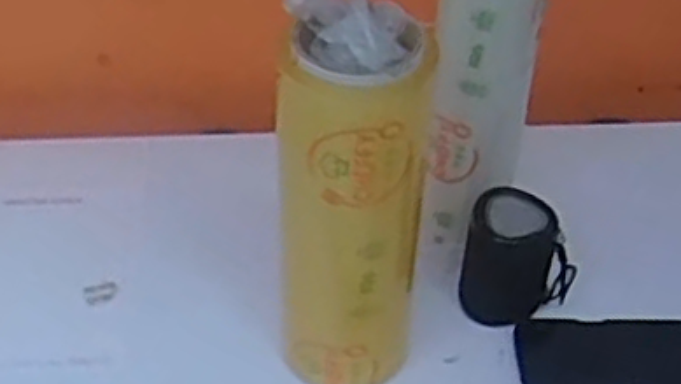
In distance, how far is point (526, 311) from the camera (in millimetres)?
880

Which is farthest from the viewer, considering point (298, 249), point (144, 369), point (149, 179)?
point (149, 179)

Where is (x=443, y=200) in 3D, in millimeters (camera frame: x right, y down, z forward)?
(96, 8, 911)

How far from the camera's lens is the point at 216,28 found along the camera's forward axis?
3.356 feet

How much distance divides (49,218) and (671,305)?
1.957 ft

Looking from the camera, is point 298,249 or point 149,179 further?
point 149,179

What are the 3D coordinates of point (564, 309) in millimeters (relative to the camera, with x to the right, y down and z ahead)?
(204, 107, 896)

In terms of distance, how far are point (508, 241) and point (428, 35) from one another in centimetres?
25.3

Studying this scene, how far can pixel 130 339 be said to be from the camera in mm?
858

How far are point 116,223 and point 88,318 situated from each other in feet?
0.358

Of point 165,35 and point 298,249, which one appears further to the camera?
point 165,35

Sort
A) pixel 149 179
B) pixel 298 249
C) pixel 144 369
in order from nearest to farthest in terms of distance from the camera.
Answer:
pixel 298 249, pixel 144 369, pixel 149 179

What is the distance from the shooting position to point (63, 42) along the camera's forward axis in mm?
1049

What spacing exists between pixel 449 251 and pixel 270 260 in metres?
0.171

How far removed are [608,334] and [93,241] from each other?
0.484 metres

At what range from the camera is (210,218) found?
0.943m

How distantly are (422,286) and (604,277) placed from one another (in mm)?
168

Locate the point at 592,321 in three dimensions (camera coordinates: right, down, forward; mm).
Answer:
(226, 116, 883)

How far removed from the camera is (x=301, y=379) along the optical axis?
2.673ft

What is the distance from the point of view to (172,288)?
0.890 m

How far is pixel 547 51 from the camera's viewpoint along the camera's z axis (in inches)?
47.06

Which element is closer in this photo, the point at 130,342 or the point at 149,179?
the point at 130,342

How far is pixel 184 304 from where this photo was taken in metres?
0.876
